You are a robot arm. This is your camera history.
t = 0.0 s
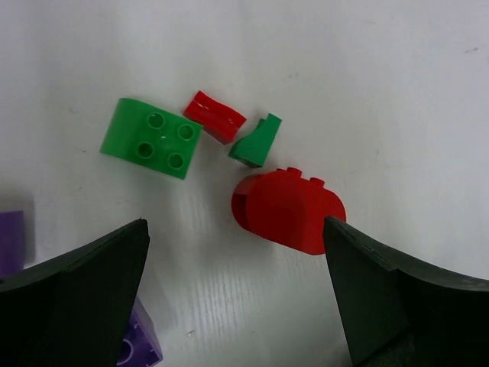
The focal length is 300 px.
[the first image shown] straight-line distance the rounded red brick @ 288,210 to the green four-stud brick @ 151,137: 8.2 cm.
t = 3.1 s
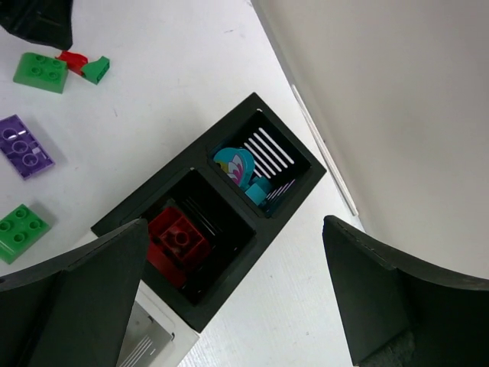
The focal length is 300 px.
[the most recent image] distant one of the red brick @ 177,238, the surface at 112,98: The surface at 112,98.
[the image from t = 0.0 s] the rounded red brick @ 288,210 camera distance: 16.5 cm.
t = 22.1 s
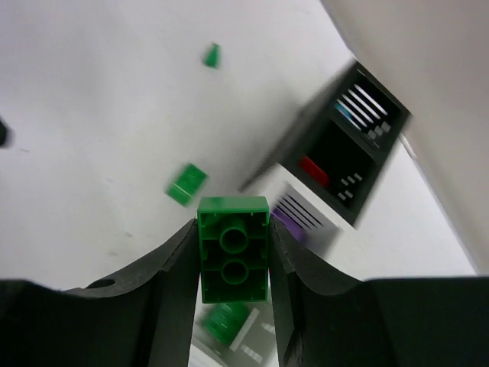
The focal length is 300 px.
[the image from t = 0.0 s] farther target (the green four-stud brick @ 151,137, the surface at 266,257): The surface at 266,257.
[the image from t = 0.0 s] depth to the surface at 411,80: 23.0 cm.
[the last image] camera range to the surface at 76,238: 33.7 cm.
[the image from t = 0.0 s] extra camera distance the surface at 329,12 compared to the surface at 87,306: 11.6 cm.
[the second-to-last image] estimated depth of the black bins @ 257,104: 28.8 cm.
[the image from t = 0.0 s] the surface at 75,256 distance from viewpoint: 9.6 cm.
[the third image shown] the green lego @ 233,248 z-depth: 13.8 cm.
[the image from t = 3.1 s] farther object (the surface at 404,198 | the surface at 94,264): The surface at 404,198.
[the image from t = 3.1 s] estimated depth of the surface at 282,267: 39.4 cm.
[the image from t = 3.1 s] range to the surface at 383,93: 40.1 cm.
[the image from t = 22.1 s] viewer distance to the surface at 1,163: 33.0 cm.
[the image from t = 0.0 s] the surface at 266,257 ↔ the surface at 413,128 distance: 15.2 cm.
